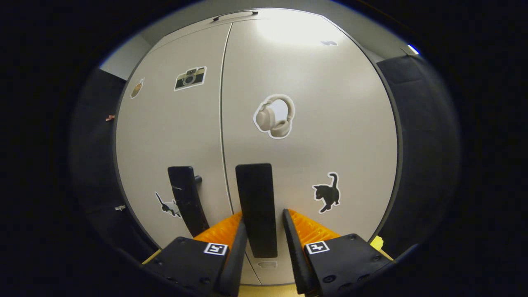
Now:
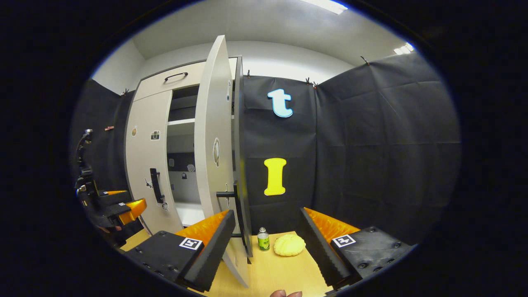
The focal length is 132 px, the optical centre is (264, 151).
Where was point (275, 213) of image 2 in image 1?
hidden
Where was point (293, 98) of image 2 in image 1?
hidden
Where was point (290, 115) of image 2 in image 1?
hidden
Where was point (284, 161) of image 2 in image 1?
hidden
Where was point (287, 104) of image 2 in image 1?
hidden
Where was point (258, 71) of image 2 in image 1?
hidden
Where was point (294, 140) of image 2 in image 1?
hidden
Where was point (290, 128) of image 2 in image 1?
hidden
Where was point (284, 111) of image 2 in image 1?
hidden
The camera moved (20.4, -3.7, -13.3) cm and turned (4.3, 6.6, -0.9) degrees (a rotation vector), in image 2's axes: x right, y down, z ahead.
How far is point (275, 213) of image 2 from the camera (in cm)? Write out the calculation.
Match in image 1: hidden, so can't triangulate
Depth by eye ≈ 96.6 cm
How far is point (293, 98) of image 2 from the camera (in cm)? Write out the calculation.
Match in image 1: hidden, so can't triangulate
Depth by eye ≈ 105.9 cm
